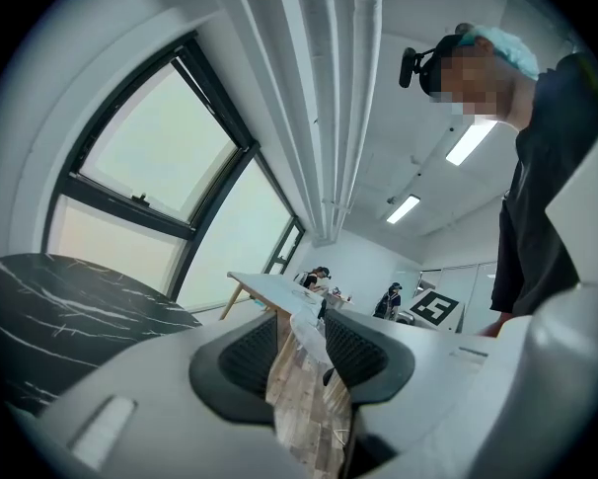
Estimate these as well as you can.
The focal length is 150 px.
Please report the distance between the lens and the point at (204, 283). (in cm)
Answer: 133.8 centimeters
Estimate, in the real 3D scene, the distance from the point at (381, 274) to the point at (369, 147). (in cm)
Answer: 320.9 centimeters
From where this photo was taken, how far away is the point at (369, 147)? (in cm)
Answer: 212.2 centimeters
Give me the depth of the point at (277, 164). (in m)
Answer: 1.313 meters
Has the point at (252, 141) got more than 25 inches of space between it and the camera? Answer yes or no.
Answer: Yes
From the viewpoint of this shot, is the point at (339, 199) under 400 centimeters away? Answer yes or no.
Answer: Yes
